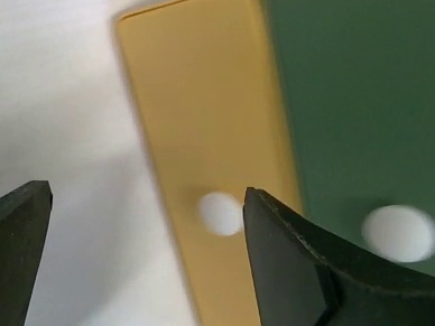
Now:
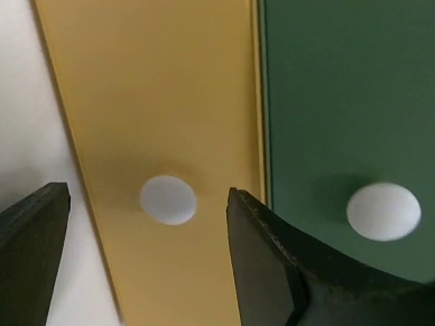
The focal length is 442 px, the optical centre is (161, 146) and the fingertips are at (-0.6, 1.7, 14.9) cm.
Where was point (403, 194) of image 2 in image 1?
[418, 216]
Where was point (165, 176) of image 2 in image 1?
[216, 193]
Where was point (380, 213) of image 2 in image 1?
[398, 234]
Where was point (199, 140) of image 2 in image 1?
[240, 163]
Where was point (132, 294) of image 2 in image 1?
[206, 303]
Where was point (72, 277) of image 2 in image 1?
[149, 278]
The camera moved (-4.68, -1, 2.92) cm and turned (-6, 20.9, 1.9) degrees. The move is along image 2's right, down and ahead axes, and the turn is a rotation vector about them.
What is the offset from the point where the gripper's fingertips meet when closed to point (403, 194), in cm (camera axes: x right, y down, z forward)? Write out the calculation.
Same point in image 1: (418, 216)
Lens distortion: small
Corrected for the turn = (418, 216) rotated by (6, -20.9, -1.9) degrees = (233, 158)
Shift in x = 233 − 403 = -170 px
Pixels from centre = 233 − 161 = 72 px
Depth = (focal length × move right − pixels from centre × move ahead) ÷ shift = (442 × (-4.68) − 72 × 2.92) ÷ (-170) = (-2068.56 − 210.24) ÷ (-170) = -2278.8 ÷ (-170) = 13.4 cm
Right of the camera = (x − centre x) × depth ÷ focal length = (403 − 161) × 13.4 ÷ 442 = 7.3 cm
Down from the camera = (y − centre y) × depth ÷ focal length = (194 − 146) × 13.4 ÷ 442 = 1.5 cm
Offset = (right, down, depth) − fingertips = (7.3, 1.5, 13.4) − (-0.6, 1.7, 14.9) = (7.9, -0.2, -1.5) cm
Would closing now pinch that exact spot? no
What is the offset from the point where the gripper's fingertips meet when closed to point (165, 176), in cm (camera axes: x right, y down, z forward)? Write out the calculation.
Same point in image 1: (216, 193)
Lens distortion: small
Corrected for the turn = (216, 193) rotated by (6, -20.9, -1.9) degrees = (53, 147)
Shift in x = 53 − 165 = -112 px
Pixels from centre = 53 − 161 = -108 px
Depth = (focal length × move right − pixels from centre × move ahead) ÷ shift = (442 × (-4.68) − (-108) × 2.92) ÷ (-112) = (-2068.56 − (-315.36)) ÷ (-112) = -1753.2 ÷ (-112) = 15.7 cm
Right of the camera = (x − centre x) × depth ÷ focal length = (165 − 161) × 15.7 ÷ 442 = 0.1 cm
Down from the camera = (y − centre y) × depth ÷ focal length = (176 − 146) × 15.7 ÷ 442 = 1.1 cm
Offset = (right, down, depth) − fingertips = (0.1, 1.1, 15.7) − (-0.6, 1.7, 14.9) = (0.7, -0.6, 0.8) cm
Would closing now pinch that exact spot? maybe
